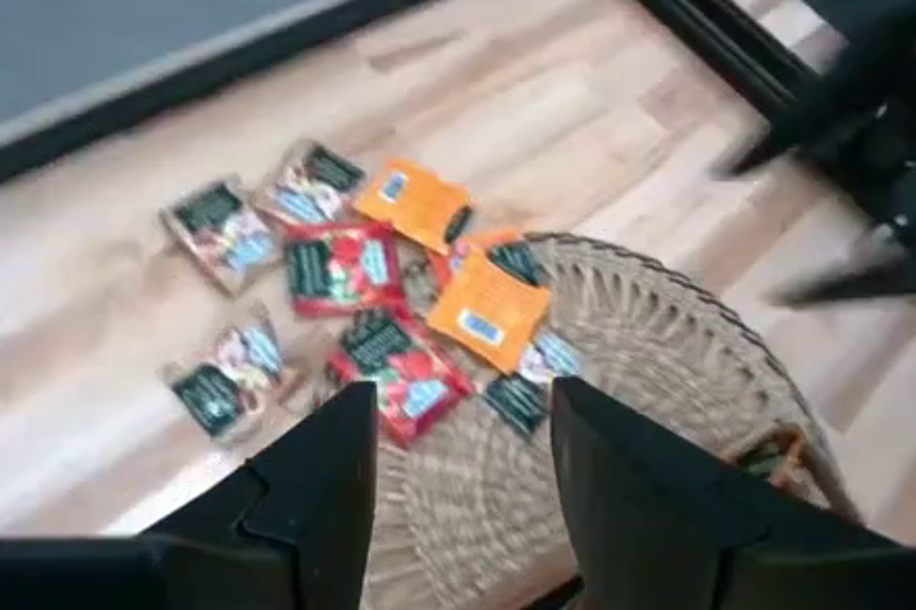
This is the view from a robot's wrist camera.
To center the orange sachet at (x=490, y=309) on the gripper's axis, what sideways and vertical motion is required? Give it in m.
Right 0.045 metres; down 0.110 metres
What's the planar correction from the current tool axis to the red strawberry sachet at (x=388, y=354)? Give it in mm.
Left 24 millimetres; down 129 millimetres
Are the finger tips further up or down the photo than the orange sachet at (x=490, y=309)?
Down
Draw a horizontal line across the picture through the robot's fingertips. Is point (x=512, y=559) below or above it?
Below
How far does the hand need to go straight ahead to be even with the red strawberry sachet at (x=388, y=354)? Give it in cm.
30.1 centimetres
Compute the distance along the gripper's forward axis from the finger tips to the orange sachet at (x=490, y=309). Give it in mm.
333 millimetres
